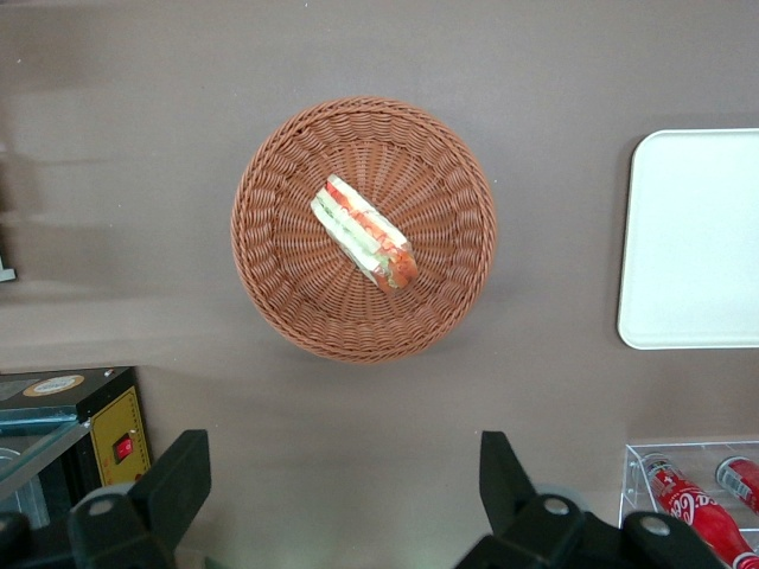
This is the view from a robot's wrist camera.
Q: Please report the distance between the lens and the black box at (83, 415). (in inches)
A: Maybe 19.2 inches.
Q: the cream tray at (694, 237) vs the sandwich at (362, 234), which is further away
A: The cream tray is the more distant one.
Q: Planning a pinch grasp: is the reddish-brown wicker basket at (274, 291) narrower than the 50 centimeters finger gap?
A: yep
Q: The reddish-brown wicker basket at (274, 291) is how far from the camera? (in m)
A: 0.546 meters.
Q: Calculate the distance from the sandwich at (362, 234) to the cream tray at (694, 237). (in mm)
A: Best guess: 413 millimeters.
